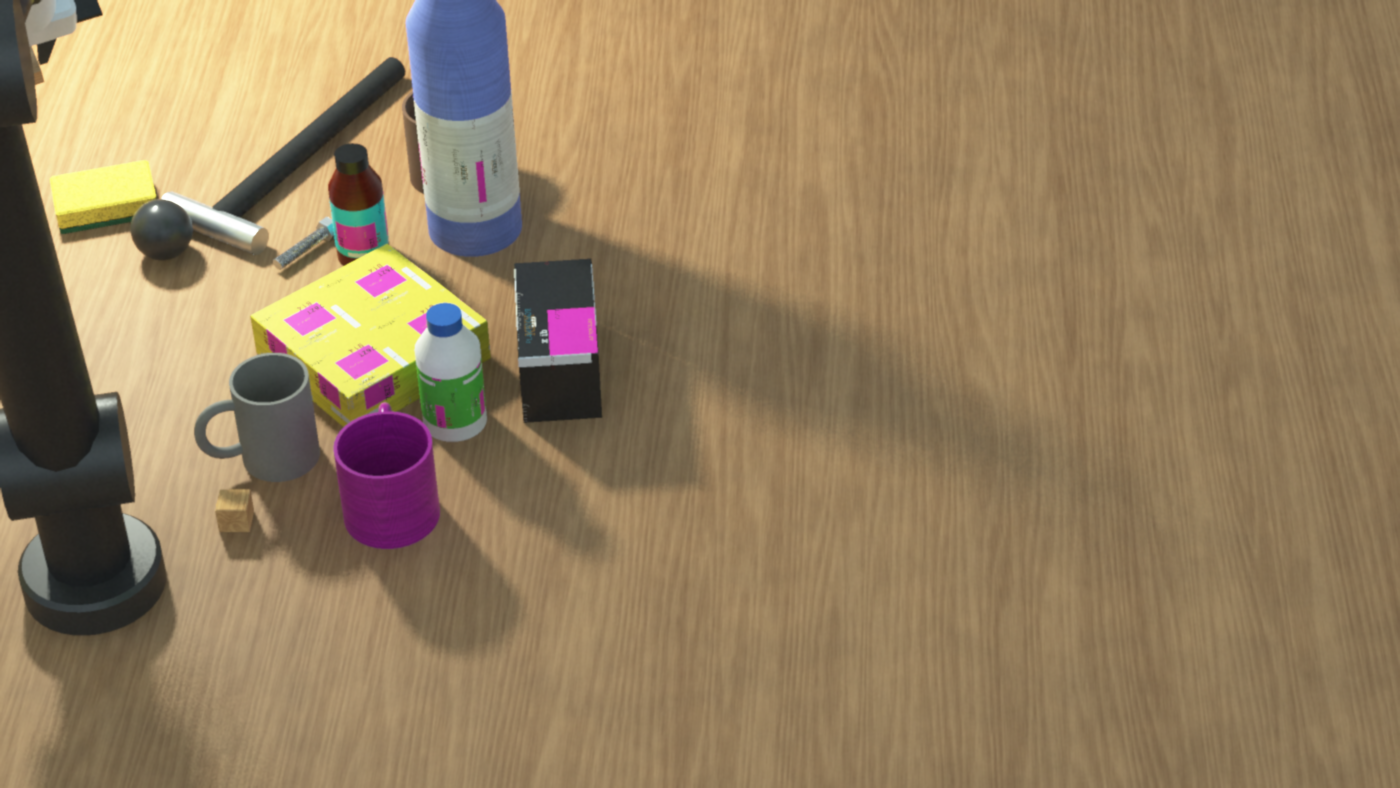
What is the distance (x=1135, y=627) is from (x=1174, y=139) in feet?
2.146

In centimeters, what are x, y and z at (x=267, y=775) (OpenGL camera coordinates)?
(-32.8, -28.9, -206.0)

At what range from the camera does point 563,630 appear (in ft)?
7.108

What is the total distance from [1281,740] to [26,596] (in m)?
0.990

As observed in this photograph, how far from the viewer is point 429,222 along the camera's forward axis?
8.289 feet

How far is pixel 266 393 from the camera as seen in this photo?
231.5cm

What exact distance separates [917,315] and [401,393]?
18.44 inches

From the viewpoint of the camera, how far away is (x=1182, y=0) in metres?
2.813

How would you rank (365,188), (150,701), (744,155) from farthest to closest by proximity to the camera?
(744,155)
(365,188)
(150,701)

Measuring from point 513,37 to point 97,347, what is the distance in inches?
23.26

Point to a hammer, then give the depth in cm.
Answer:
[284, 164], 259.7 cm

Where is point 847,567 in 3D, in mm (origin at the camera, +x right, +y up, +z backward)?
(120, -141, -2213)

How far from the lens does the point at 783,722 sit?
6.857 feet

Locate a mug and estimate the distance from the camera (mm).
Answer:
(268, 418), 2252 mm

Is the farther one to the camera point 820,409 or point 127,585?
point 820,409

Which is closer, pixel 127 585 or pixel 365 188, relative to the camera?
pixel 127 585

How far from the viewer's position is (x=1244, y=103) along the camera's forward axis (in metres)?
2.677

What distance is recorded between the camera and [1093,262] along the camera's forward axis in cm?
249.8

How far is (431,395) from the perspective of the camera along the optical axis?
7.557 feet
